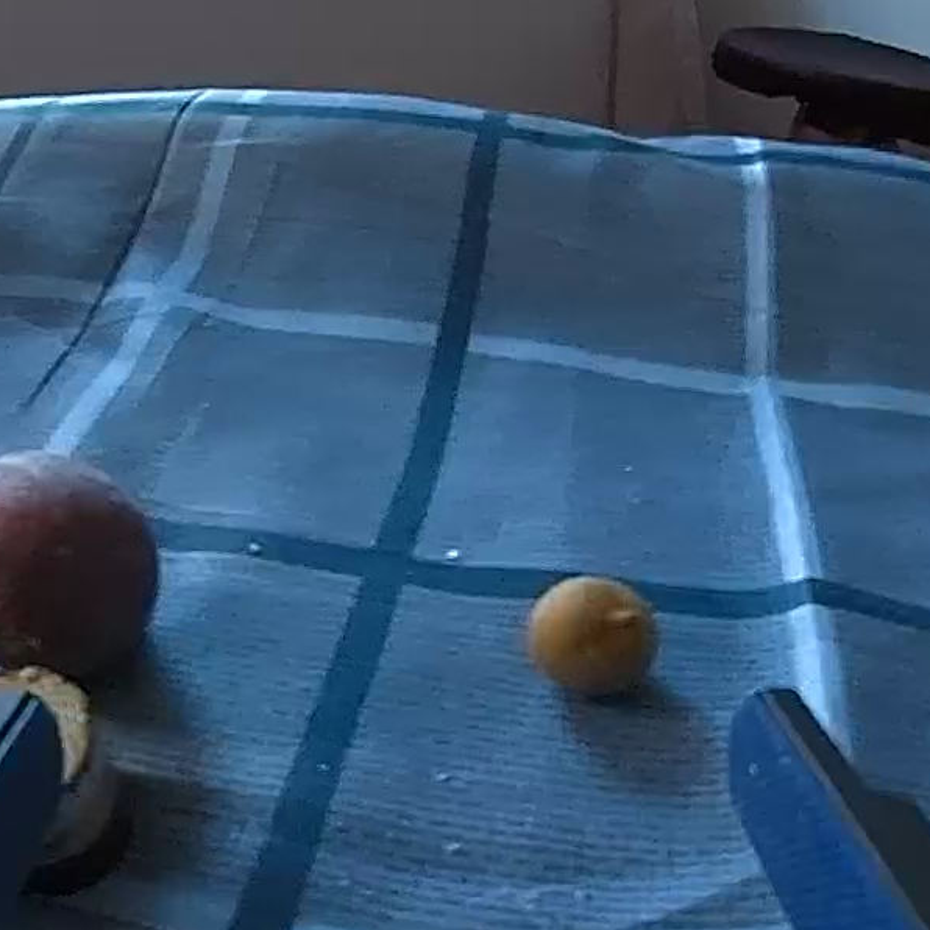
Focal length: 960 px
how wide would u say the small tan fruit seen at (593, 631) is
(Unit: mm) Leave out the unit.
27
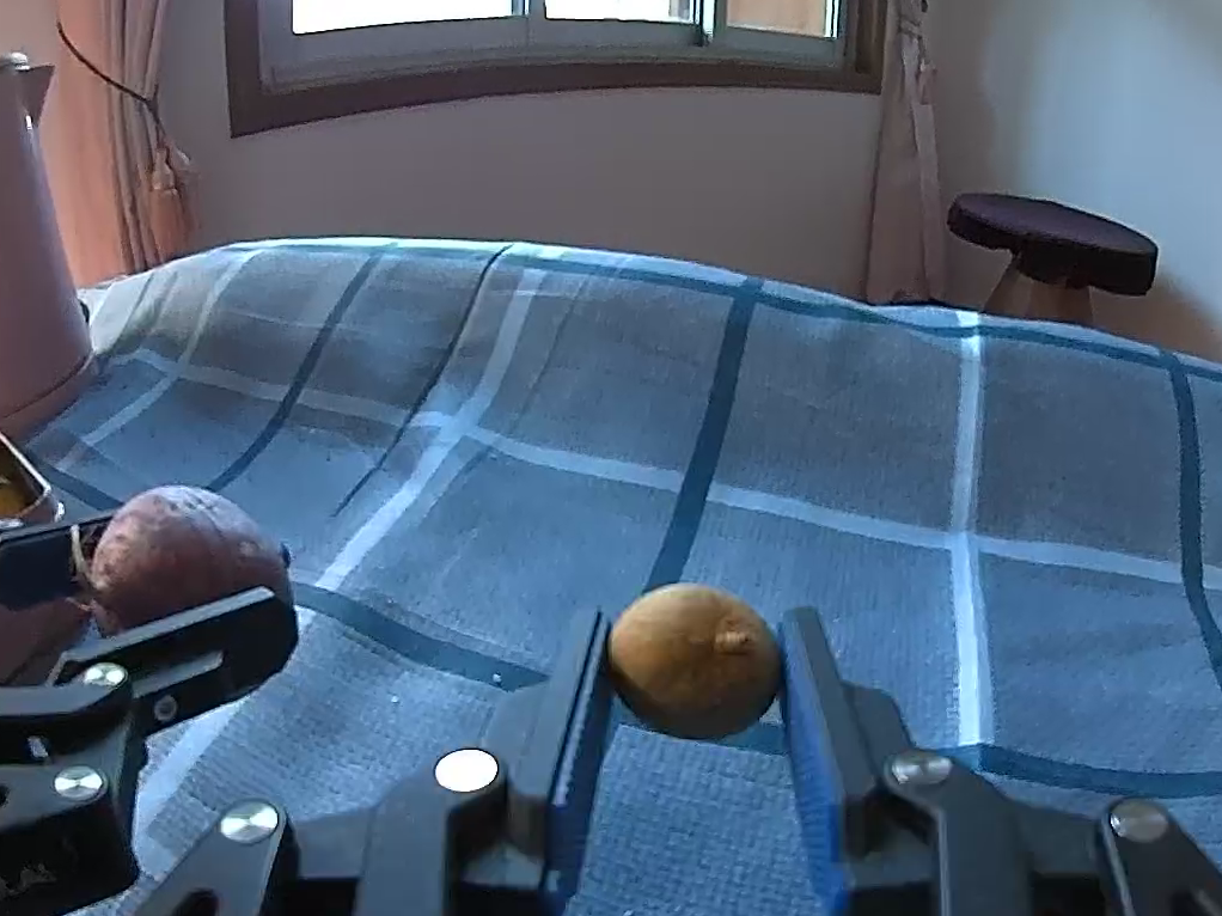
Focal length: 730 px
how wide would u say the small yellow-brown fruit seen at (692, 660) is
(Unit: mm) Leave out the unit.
26
